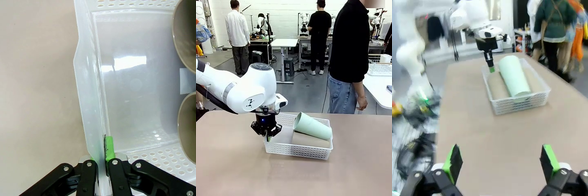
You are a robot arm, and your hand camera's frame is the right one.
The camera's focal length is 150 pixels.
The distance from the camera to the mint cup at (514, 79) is 483 mm.
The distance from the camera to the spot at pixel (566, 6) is 1566 mm.
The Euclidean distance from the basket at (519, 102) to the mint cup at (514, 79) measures 76 mm.
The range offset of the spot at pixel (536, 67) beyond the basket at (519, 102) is 348 mm.
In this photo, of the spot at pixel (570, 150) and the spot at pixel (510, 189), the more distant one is the spot at pixel (570, 150).
